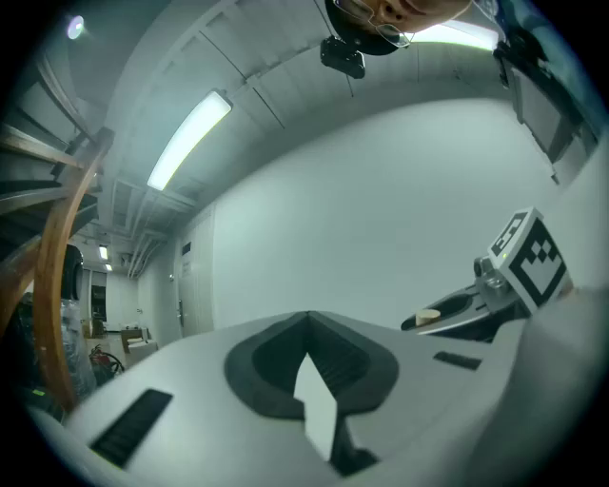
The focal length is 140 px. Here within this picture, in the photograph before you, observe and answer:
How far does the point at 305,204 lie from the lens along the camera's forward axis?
2.383 ft

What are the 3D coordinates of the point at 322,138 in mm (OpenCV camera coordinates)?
(109, -656, 782)

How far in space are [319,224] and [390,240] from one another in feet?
1.049

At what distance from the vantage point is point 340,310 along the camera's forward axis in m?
0.546

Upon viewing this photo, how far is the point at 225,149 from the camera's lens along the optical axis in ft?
3.445

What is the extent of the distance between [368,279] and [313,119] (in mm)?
1117

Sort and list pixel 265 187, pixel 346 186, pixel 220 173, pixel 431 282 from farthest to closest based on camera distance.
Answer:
pixel 220 173 > pixel 265 187 > pixel 346 186 > pixel 431 282

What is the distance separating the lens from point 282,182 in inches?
32.79

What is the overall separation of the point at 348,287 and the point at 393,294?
176mm

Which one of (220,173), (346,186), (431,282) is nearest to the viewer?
(431,282)

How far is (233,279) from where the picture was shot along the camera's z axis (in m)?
0.850

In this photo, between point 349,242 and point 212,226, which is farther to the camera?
point 212,226

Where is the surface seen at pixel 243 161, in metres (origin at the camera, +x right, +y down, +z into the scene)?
(-0.538, -0.713, 1.101)

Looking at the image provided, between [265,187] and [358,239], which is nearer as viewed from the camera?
[358,239]

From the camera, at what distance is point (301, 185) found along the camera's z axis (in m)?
0.765

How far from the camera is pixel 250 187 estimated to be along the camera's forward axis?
3.147 ft

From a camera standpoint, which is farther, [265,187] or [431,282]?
[265,187]

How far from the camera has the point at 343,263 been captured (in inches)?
23.06

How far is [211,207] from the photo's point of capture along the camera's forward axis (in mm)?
1161

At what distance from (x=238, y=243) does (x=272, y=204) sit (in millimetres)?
340

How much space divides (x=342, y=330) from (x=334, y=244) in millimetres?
557

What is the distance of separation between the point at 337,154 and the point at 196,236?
139.0 cm

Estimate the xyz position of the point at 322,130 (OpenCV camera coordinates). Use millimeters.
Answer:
(114, -735, 798)
